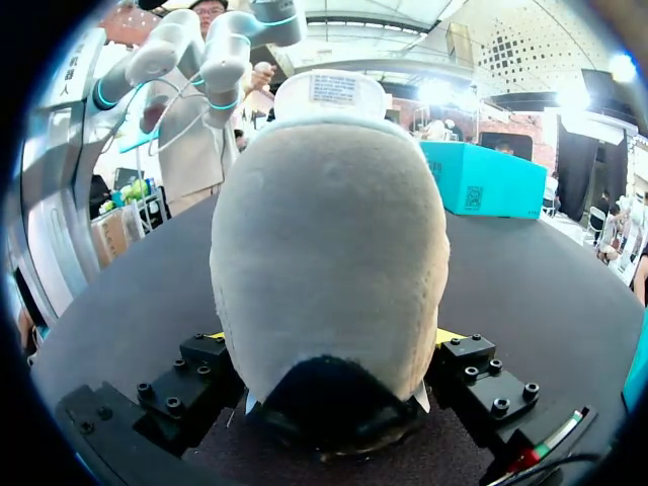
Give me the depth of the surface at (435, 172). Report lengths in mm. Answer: approximately 424 mm
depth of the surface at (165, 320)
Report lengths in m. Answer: approximately 0.133 m
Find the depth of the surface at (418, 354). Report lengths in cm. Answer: approximately 5.2 cm
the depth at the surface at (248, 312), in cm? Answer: approximately 4.8 cm
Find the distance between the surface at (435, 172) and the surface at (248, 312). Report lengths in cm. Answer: approximately 48.4 cm
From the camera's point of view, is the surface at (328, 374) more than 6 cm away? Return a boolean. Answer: false
